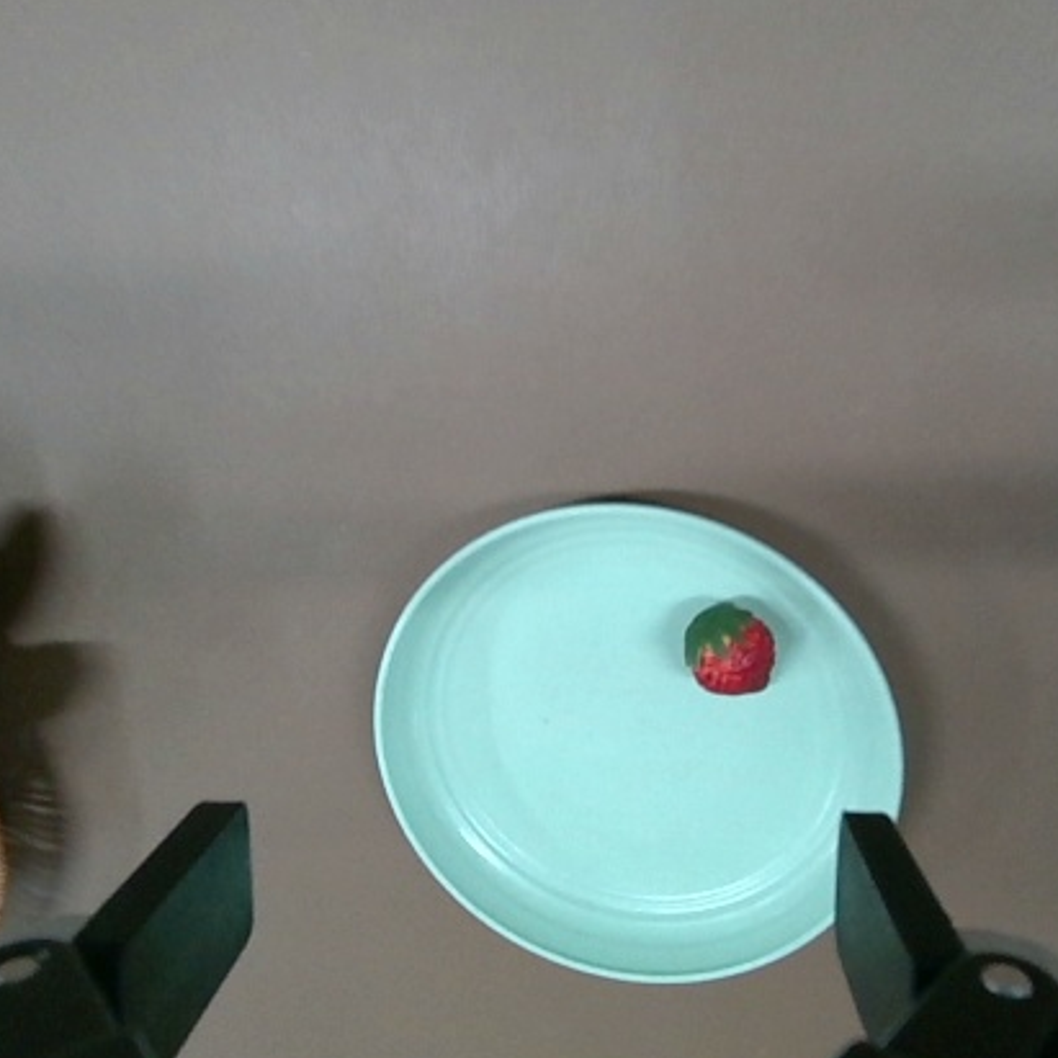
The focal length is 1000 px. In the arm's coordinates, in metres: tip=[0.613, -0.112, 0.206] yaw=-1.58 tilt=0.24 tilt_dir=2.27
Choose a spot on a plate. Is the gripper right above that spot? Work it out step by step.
Plate: at (552, 765)
Spot straight below the gripper: (679, 531)
Error right in the picture ≈ -0.054 m
Error up in the picture ≈ -0.105 m
Picture right, in the arm's axes = (cos(yaw), sin(yaw)) = (cos(-1.58), sin(-1.58)) = (-0.009, -1.000)
Picture up, in the arm's axes = (-sin(yaw), cos(yaw)) = (1.000, -0.009)
Move = error right · picture right + error up · picture up = -0.054 · (-0.009, -1.000) + (-0.105) · (1.000, -0.009) = (-0.105, 0.055) m
New position = tip + move = (0.613, -0.112) + (-0.105, 0.055) = (0.508, -0.057) m
Length of the move = √((-0.105)² + 0.055²) = 0.119 m
Lined up (within 0.02 m)? 0.119 ≥ 0.02, so no
